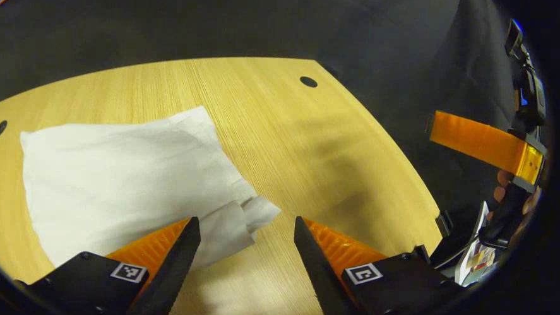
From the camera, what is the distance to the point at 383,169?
453 mm

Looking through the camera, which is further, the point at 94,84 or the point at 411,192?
the point at 411,192

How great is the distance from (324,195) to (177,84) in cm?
37.6

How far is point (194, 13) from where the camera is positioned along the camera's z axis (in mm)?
271

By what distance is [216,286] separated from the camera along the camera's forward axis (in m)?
0.218

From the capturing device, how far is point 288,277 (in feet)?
0.837

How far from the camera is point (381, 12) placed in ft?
1.070

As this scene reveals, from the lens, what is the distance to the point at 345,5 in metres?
0.312

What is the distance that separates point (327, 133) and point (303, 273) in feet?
1.046

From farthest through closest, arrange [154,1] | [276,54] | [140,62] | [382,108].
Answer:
[382,108] → [276,54] → [140,62] → [154,1]

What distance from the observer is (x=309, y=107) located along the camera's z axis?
0.460 metres

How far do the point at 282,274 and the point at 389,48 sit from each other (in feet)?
2.161

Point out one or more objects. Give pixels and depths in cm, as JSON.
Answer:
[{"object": "wooden tabletop", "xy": [323, 160], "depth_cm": 39.0}]

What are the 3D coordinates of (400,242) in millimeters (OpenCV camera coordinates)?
(279, 219, 359)

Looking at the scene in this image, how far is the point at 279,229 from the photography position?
0.289m

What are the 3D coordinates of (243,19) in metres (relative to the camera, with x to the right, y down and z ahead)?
(-0.062, -0.316, 0.314)

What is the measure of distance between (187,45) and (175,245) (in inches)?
17.00

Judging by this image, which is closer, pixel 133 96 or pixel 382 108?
pixel 133 96
